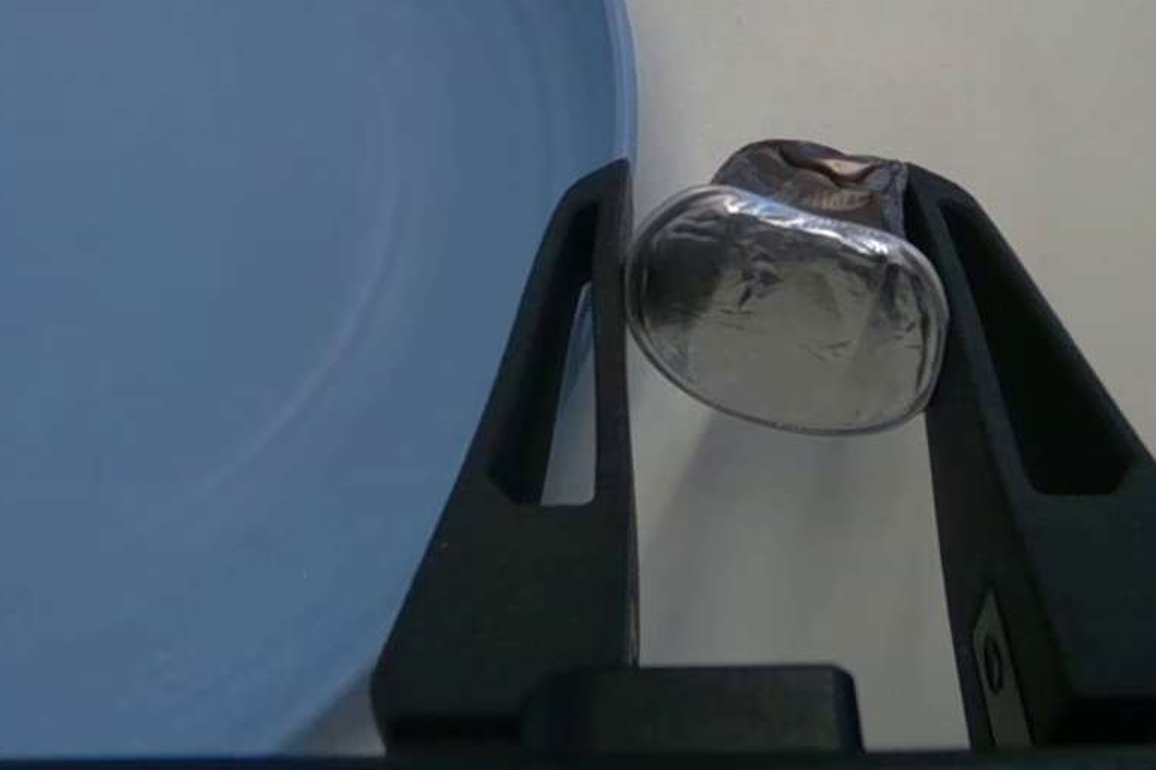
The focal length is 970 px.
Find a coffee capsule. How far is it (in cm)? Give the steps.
Pixel: (790, 326)
Endpoints: (626, 287), (942, 287)
Apparent span = 942 - 626 = 316 px
Physical span ≈ 3.3 cm
Depth = focal length × physical span / apparent span = 970 × 3.3 / 316 = 10.1 cm
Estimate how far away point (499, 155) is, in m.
0.16
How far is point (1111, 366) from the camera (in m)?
0.15
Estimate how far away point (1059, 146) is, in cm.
16.9
